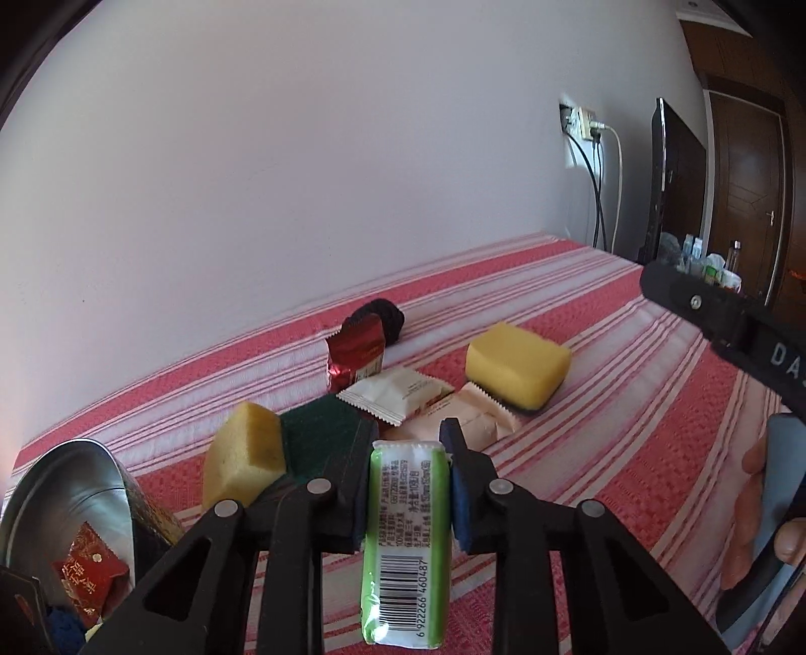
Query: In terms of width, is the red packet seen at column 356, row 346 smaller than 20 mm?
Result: no
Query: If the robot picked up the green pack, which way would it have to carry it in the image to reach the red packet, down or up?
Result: up
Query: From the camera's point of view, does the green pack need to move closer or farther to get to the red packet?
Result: farther
